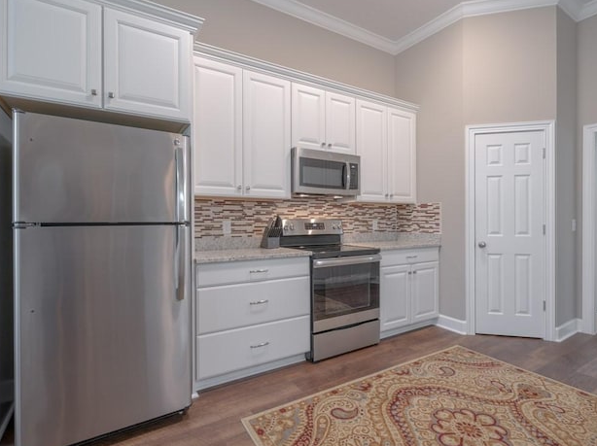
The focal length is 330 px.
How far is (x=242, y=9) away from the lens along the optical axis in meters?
3.00

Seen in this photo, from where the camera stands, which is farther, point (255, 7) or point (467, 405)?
point (255, 7)

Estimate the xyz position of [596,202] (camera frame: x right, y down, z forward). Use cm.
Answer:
(292, -20, 322)

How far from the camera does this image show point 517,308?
3.18m

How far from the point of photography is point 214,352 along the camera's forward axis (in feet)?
7.22

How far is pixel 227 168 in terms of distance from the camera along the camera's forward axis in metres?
2.52

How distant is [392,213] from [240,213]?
2008 mm

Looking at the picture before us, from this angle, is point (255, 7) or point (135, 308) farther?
point (255, 7)

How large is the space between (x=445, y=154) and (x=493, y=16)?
1.37 metres

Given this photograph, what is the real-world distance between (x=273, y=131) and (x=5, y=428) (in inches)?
100

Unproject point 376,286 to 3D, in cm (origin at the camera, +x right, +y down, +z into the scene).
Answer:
(71, 57, 297)

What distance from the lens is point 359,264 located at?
9.33ft

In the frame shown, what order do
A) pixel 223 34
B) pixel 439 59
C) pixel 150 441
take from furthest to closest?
pixel 439 59 → pixel 223 34 → pixel 150 441

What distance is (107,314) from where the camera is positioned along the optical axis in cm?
166

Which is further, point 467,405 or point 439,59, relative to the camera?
point 439,59

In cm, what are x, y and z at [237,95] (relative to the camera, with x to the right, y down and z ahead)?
(-48, -100, 256)

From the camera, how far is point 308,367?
2547 mm

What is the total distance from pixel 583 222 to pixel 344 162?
8.04ft

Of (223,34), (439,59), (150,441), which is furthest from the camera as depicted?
(439,59)

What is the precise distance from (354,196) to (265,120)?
1.17 m

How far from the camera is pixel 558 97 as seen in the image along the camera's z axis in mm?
3055

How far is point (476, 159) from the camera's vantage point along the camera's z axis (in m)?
3.26

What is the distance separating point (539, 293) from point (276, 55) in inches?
133
